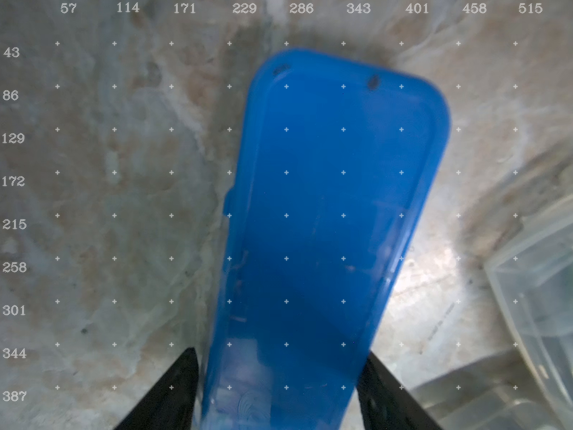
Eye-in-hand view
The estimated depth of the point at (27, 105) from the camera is 3.0 inches.
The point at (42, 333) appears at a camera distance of 3.9 inches.
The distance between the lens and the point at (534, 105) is 2.9 inches.
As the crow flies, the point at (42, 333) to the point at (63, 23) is 4.4 inches.
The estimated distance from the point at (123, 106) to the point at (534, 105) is 4.9 inches.
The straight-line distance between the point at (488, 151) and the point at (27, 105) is 5.8 inches.
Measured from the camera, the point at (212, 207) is 3.3 inches away.
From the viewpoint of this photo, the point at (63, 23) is 2.7 inches away.
